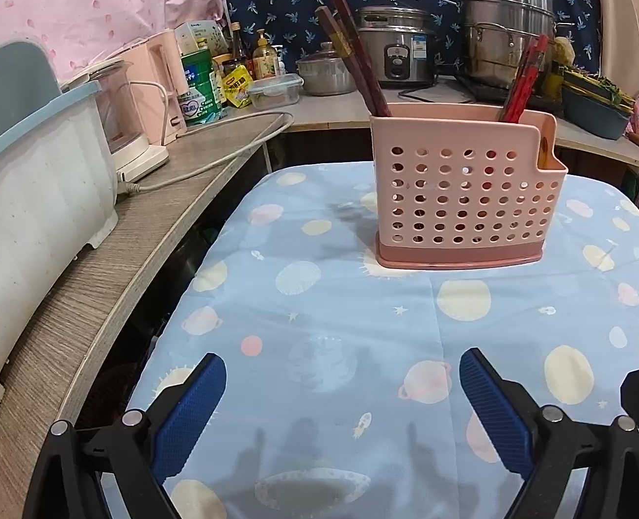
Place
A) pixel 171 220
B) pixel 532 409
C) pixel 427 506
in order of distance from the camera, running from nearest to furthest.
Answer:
pixel 532 409 < pixel 427 506 < pixel 171 220

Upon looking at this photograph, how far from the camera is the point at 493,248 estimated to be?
0.842 ft

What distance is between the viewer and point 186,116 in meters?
0.667

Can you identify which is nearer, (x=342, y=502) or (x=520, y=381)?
(x=342, y=502)

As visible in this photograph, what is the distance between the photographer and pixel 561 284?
230 millimetres

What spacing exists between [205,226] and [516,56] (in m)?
0.828

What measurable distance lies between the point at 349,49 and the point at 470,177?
135mm

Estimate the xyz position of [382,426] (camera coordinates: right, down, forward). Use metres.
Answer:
(0.041, 0.113, 0.180)

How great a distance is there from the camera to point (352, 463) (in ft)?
0.535

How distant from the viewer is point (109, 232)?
308 mm

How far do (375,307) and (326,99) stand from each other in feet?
2.161

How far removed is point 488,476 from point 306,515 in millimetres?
120

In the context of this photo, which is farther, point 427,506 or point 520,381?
point 520,381

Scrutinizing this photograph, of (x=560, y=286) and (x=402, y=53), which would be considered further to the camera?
(x=402, y=53)

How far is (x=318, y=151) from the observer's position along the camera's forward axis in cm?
66.6

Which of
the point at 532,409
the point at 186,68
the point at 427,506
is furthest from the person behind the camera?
the point at 186,68

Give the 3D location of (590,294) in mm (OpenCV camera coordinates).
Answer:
(273, 34, 211)

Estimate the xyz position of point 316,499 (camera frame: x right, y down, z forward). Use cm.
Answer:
(-0.5, 15.3, 14.8)

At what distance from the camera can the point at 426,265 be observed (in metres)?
0.277

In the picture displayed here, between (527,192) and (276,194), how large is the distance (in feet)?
1.080

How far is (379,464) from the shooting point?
16.0cm

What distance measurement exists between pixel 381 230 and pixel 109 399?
559 millimetres

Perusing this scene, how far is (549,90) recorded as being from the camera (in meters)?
0.600
